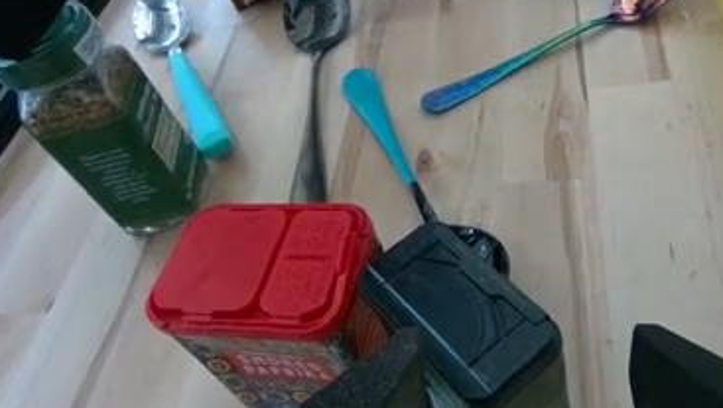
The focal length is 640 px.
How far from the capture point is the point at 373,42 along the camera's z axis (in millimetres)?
408

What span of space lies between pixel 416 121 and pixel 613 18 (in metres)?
0.130

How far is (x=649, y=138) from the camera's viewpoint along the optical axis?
0.950 feet

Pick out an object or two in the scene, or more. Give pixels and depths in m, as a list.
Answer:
- dark-capped bottle [475, 353]: 0.155 m
- red-lidded tin [270, 292]: 0.190 m

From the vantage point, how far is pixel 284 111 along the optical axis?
1.269 ft

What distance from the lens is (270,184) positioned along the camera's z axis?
0.347 metres

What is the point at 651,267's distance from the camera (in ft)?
0.803

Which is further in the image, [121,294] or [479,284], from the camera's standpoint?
[121,294]

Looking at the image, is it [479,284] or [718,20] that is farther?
[718,20]

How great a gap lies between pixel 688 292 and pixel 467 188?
113mm

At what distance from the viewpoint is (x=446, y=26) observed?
0.398 m

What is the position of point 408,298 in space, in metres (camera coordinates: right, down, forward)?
(0.013, 0.026, 0.172)

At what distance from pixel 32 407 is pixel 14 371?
26mm

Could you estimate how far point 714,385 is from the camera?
0.238 feet

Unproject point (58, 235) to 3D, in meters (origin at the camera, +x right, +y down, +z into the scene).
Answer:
(-0.159, 0.018, 0.371)

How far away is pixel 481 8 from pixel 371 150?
0.131m

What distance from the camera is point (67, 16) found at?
28.8 centimetres

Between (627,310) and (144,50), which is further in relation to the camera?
(144,50)
